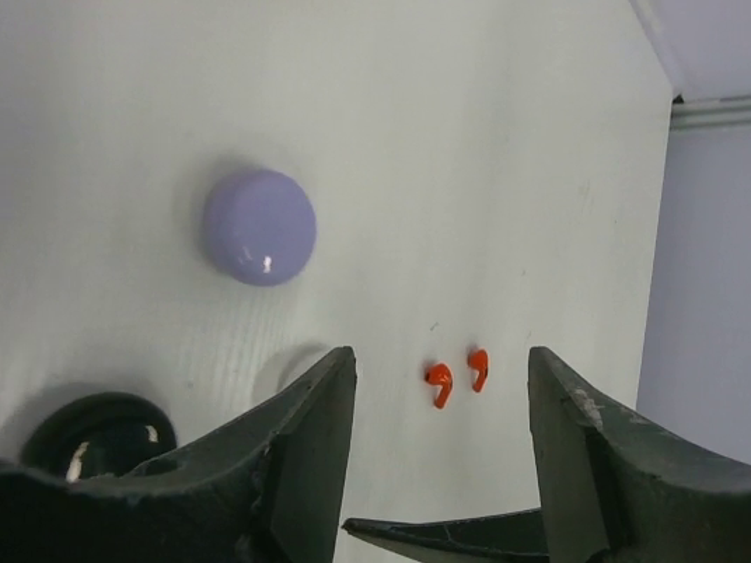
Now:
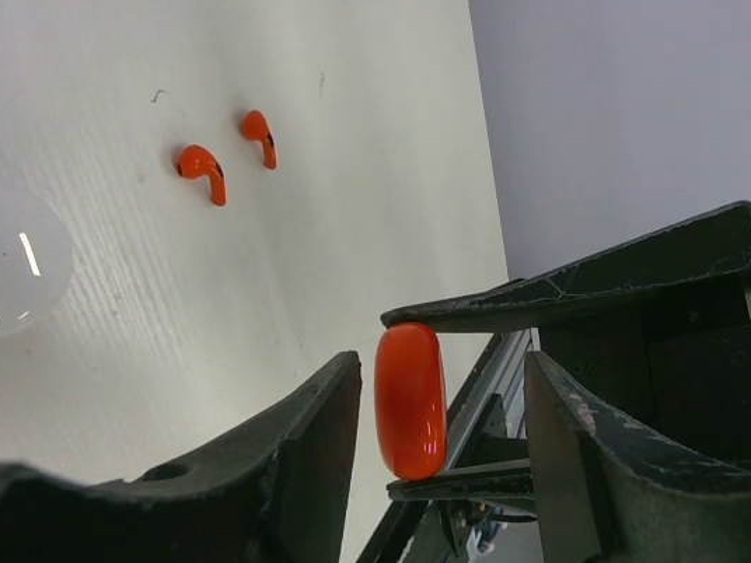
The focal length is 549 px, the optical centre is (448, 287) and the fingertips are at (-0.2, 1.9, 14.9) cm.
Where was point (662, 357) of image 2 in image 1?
out of view
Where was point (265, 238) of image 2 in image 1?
[454, 442]
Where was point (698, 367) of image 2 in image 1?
out of view
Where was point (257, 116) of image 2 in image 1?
[483, 354]
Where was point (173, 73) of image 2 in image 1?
[448, 314]
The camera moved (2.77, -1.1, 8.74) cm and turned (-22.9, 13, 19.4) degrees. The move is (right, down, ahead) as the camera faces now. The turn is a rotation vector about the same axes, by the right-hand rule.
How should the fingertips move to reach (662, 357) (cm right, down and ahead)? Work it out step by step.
In image 1: out of view, so can't triangulate
Estimated depth ≈ 18.5 cm
Right of the camera = (x - centre x) * depth / focal length = (662 - 448) * 18.5 / 549 = 7.2 cm
Down from the camera = (y - centre y) * depth / focal length = (357 - 287) * 18.5 / 549 = 2.4 cm
Offset = (right, down, depth) - fingertips = (7.2, 2.4, 18.5) - (-0.2, 1.9, 14.9) = (7.4, 0.5, 3.6) cm
Between the fingers? no
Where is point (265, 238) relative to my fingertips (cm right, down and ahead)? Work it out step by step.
In image 1: (454, 442)
Lens distortion: small
Corrected for the turn = (454, 442) rotated by (22.9, -13, -19.4) degrees = (344, 233)
Disparity in x = 344 - 265 = 79 px
Pixels from centre = 344 - 448 = -104 px
Depth = (focal length * move right - pixels from centre * move ahead) / disparity = (549 * 2.77 - (-104) * 8.74) / 79 = (1520.73 - (-908.96)) / 79 = 2429.69 / 79 = 30.8 cm
Right of the camera = (x - centre x) * depth / focal length = (265 - 448) * 30.8 / 549 = -10.3 cm
Down from the camera = (y - centre y) * depth / focal length = (238 - 287) * 30.8 / 549 = -2.7 cm
Offset = (right, down, depth) - fingertips = (-10.3, -2.7, 30.8) - (-0.2, 1.9, 14.9) = (-10.1, -4.6, 15.9) cm
Between the fingers? no
